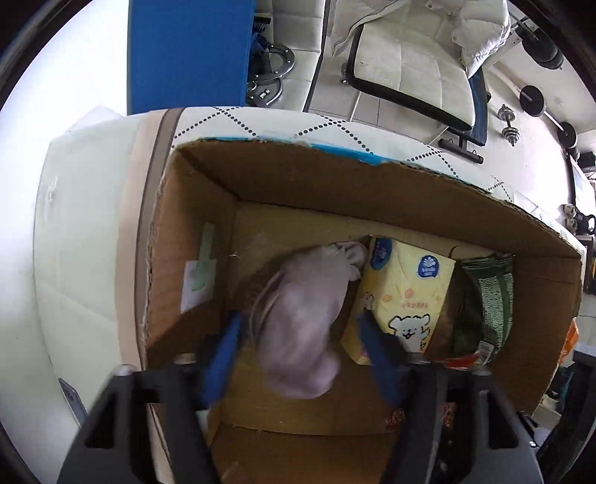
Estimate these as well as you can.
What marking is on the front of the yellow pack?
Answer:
It has a cartoon picture of a white animal face.
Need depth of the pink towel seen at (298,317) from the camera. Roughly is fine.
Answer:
The camera is 15 centimetres from the pink towel seen at (298,317).
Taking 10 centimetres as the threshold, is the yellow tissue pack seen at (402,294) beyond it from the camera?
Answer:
Yes
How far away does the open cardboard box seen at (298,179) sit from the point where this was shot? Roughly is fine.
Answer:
It's 11 centimetres away.
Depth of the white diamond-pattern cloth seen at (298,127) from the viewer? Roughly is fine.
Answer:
Estimated at 18 centimetres.
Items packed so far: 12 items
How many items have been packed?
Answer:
12 items have been packed so far.
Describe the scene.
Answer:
A gripper with blue-tipped fingers hovers over a container holding a crumpled greyish-pink cloth, a yellow pack and a green packet. Behind it are a padded light-coloured seat, a blue panel and some dumbbells on a pale floor.
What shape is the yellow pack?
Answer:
It is a rectangular block.
